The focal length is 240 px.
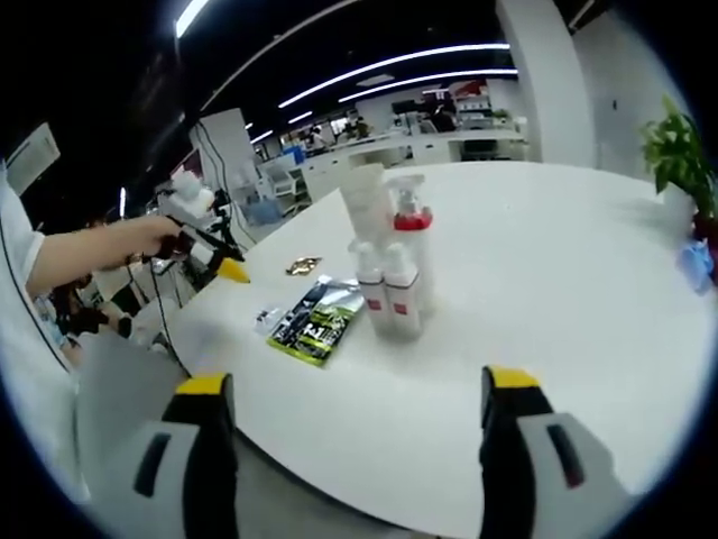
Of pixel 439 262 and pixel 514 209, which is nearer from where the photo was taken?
pixel 439 262

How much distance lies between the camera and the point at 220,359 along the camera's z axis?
1.015ft

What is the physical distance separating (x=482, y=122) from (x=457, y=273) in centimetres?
383.4

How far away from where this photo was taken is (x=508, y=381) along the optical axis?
3.11 inches

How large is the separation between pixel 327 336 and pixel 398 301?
119 millimetres

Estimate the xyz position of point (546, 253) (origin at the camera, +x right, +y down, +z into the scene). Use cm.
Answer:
(31.6, -2.5, 29.7)

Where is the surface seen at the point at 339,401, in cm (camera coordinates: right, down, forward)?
(-1.8, 13.9, 21.6)

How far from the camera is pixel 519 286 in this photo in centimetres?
26.7

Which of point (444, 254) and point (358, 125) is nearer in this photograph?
point (444, 254)

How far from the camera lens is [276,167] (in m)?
3.296

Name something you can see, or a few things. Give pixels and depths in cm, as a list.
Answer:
- tall white tube (366,208): 24.8 cm
- red collar (413,222): 22.4 cm

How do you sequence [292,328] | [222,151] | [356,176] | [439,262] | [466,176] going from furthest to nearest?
1. [222,151]
2. [466,176]
3. [439,262]
4. [292,328]
5. [356,176]

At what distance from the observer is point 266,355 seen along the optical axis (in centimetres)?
29.9

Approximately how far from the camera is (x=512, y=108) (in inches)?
128.69

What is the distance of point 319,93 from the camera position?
4.381 metres

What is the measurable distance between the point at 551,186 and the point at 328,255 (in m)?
0.689

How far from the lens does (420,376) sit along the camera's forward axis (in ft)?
0.710

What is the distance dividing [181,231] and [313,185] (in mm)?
2907
